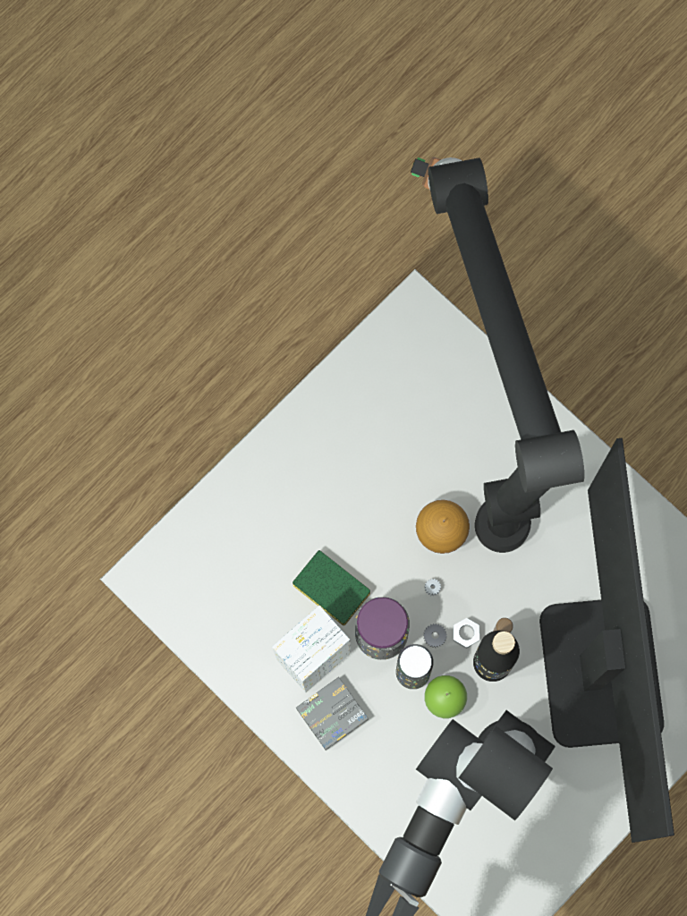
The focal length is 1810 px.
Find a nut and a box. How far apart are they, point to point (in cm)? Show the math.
Nut: pixel (470, 624), depth ~ 277.6 cm
Box: pixel (312, 648), depth ~ 263.2 cm
Gap in the image plane ~ 24.0 cm
Depth gap = 277.6 - 263.2 = 14.4 cm
Distance = sqrt(gap in the image plane**2 + depth gap**2) = sqrt(24.0**2 + 14.4**2) = 28.0 cm
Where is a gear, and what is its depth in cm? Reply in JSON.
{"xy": [432, 590], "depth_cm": 279.4}
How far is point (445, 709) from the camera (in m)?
2.713
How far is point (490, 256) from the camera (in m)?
2.373
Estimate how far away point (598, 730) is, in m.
2.747
